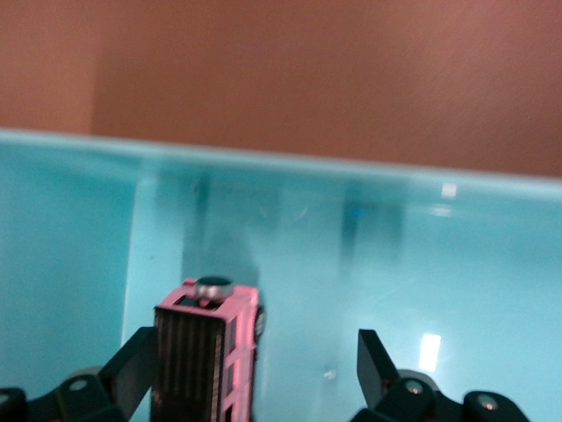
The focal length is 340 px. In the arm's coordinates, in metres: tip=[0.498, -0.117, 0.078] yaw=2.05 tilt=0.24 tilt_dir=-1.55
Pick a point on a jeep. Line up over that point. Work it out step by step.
Jeep: pixel (209, 352)
Going straight down, the gripper lands at: (287, 301)
Offset right in the picture ≈ -0.030 m
Offset up in the picture ≈ -0.014 m
Picture right, in the arm's axes = (cos(yaw), sin(yaw)) = (cos(2.05), sin(2.05)) = (-0.461, 0.887)
Picture up, in the arm's axes = (-sin(yaw), cos(yaw)) = (-0.887, -0.461)
Move = offset right × picture right + offset up × picture up = -0.030 × (-0.461, 0.887) + (-0.014) × (-0.887, -0.461) = (0.026, -0.020) m
Target = tip + move = (0.498, -0.117) + (0.026, -0.020) = (0.524, -0.137) m
Length of the move = √(0.026² + (-0.020)²) = 0.033 m
Already lined up (within 0.02 m)? 0.033 ≥ 0.02, so no
